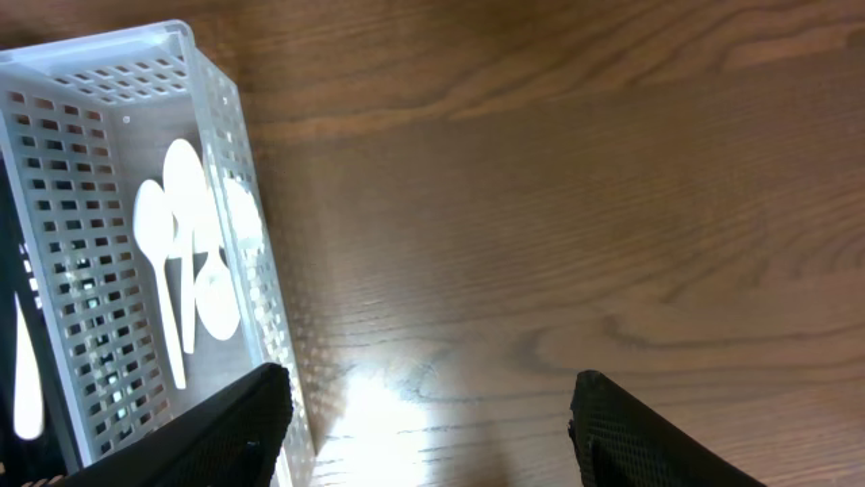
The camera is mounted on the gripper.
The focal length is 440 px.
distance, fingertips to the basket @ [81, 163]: 33.6 cm.
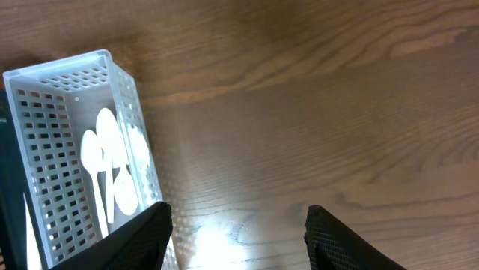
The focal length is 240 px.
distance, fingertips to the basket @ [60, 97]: 36.6 cm.
